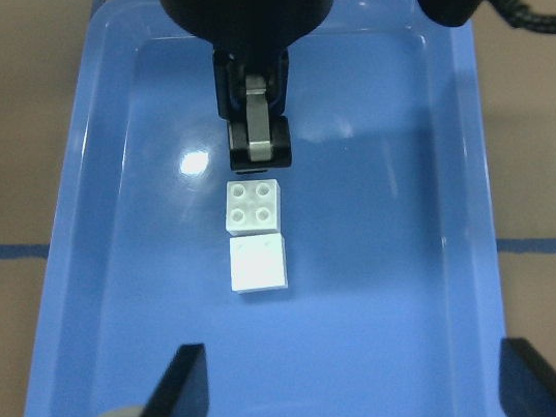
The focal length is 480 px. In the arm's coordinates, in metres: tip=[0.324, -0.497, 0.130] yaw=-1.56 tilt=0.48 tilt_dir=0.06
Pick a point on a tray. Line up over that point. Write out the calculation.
Tray: pixel (382, 333)
Where the gripper would land: (343, 357)
Error right in the image: about 0.024 m
Error up in the image: about 0.014 m
Image right, in the arm's axes = (cos(yaw), sin(yaw)) = (cos(-1.56), sin(-1.56)) = (0.011, -1.000)
Image up, in the arm's axes = (-sin(yaw), cos(yaw)) = (1.000, 0.011)
Move = error right * image right + error up * image up = 0.024 * (0.011, -1.000) + 0.014 * (1.000, 0.011) = (0.014, -0.024) m
New position = tip + move = (0.324, -0.497) + (0.014, -0.024) = (0.338, -0.521) m
Length of the move = sqrt(0.014^2 + (-0.024)^2) = 0.028 m
Lined up to begin with (within 0.02 m)? 0.028 >= 0.02, so no
